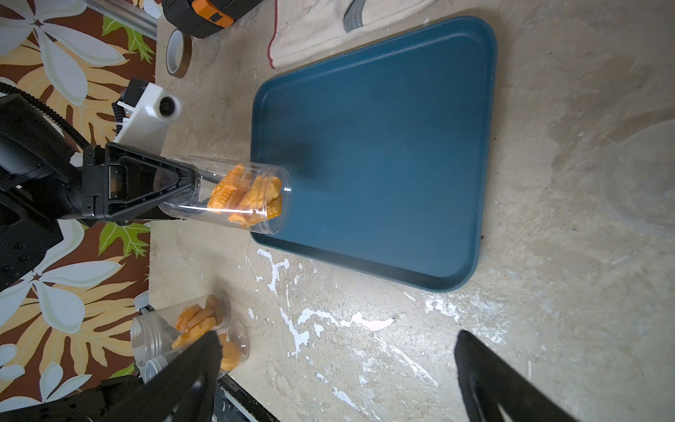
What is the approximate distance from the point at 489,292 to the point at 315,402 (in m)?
0.256

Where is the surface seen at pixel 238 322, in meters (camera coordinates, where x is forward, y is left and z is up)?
(0.405, 0.167, -0.179)

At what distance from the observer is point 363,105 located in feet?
0.853

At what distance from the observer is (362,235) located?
10.33 inches

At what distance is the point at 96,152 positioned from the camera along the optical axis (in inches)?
8.60

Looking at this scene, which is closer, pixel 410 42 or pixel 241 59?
pixel 410 42

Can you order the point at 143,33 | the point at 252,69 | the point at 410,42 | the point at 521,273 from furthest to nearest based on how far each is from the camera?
the point at 143,33
the point at 252,69
the point at 410,42
the point at 521,273

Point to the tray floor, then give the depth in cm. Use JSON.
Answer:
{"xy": [383, 145], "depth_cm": 24.7}

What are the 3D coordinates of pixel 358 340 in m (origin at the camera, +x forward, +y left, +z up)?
(0.270, -0.026, -0.138)

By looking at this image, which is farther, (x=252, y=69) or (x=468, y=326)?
(x=252, y=69)

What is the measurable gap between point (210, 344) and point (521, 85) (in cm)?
25.4

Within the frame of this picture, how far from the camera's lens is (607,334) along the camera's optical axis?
16.0 centimetres

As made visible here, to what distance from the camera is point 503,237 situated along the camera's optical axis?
7.54 inches

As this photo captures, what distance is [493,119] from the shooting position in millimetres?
195

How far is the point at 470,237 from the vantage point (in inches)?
7.89

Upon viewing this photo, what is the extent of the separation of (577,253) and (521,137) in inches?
3.43

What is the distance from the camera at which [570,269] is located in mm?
170

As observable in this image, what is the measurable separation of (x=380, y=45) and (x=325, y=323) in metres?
0.299
